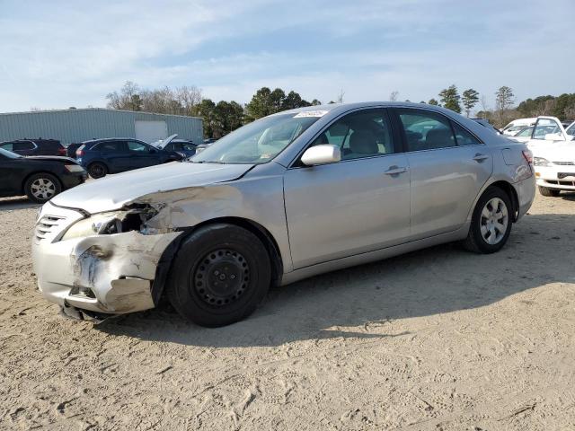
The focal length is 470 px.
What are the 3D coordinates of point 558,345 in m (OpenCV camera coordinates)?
(1.77, 0.85, 3.06)

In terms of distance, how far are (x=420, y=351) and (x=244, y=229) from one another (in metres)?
1.47

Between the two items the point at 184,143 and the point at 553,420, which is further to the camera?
the point at 184,143

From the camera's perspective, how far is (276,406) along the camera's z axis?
251 centimetres

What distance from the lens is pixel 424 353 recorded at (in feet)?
9.84

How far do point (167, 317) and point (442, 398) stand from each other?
2.13 m

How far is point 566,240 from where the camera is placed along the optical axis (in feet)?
18.5

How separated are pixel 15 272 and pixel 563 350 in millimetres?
5136

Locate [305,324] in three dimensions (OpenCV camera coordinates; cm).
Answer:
(14, 81, 348)

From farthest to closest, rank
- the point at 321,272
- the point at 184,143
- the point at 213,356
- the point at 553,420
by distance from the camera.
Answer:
the point at 184,143 > the point at 321,272 > the point at 213,356 > the point at 553,420

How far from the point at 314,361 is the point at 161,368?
966mm

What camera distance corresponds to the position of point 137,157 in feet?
63.1

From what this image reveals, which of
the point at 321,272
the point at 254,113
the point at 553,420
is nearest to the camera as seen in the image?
the point at 553,420

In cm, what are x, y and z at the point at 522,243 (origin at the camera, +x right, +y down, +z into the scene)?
(277, 33, 551)

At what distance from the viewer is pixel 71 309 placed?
3.34 meters

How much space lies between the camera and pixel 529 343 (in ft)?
10.1

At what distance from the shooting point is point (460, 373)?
276 cm

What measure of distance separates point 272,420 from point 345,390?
1.55 ft

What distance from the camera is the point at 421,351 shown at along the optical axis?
302 cm

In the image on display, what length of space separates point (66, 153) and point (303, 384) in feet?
80.2

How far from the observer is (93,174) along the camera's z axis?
62.9ft

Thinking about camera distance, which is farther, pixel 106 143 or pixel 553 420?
pixel 106 143

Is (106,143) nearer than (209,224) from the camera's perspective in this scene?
No
